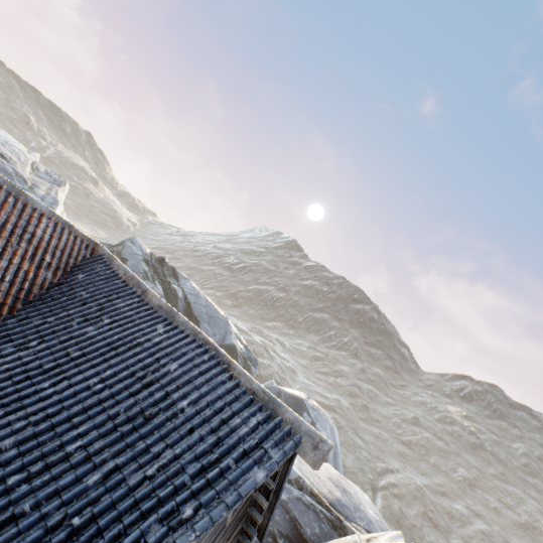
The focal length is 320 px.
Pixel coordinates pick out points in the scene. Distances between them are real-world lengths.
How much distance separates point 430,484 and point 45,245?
186ft

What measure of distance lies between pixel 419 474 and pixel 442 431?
2401 cm

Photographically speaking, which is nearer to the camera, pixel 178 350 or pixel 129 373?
pixel 129 373

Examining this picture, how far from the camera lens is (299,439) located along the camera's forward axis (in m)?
4.57

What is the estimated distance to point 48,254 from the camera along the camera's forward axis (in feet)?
24.4

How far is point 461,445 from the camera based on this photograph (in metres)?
64.8

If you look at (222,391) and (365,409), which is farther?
(365,409)

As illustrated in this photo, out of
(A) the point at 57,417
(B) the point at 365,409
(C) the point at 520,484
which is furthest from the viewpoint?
(C) the point at 520,484

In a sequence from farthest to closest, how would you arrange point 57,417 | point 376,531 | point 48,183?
point 48,183 → point 376,531 → point 57,417

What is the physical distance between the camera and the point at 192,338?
609cm

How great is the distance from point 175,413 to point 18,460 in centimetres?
189

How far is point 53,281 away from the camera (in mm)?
7389

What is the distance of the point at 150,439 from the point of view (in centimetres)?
437

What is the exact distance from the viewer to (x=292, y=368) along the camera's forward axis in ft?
184

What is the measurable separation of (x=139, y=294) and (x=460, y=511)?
54.4 m

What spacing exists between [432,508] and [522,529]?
21.9 m

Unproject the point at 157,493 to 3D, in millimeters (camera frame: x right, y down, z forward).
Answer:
(-1355, 2649, 3855)

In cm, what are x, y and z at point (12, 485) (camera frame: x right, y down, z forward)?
(-298, 247, 374)

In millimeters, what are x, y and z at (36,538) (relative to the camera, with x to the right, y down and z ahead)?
(-2419, 2758, 3345)

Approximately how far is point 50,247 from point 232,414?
592 cm

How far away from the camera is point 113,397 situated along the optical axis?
4.93m

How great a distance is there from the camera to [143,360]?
5.60 metres

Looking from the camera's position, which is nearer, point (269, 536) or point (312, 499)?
point (269, 536)
